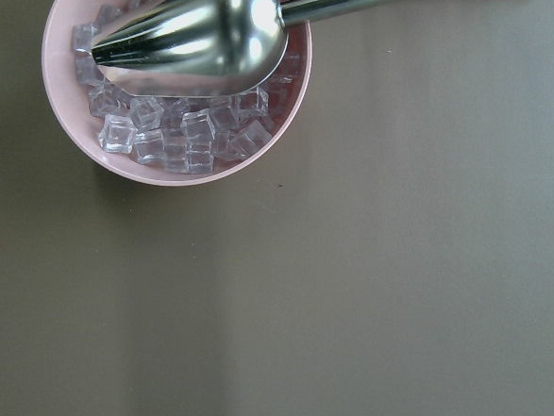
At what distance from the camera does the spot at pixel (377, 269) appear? Around 0.410 metres.
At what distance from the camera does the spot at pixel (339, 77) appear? Around 0.419 metres.
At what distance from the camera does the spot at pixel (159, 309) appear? Around 0.409 metres.
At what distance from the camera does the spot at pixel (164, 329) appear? Around 0.408 metres.
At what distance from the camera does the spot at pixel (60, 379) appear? Around 0.406 metres.
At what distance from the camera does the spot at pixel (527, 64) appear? Around 0.420 metres.
